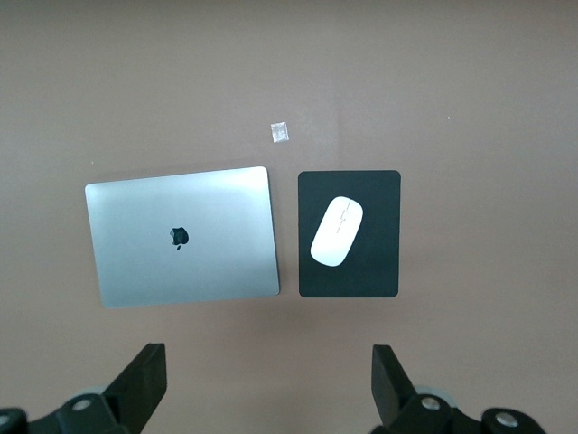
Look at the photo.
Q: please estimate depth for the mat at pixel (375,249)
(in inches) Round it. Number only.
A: 22
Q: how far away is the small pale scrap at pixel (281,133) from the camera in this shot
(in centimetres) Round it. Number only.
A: 55
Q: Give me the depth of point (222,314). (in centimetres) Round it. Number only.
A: 59
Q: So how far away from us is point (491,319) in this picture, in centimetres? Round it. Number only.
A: 57
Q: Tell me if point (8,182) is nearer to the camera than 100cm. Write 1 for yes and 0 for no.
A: 1
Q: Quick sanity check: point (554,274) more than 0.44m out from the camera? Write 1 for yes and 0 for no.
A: 1
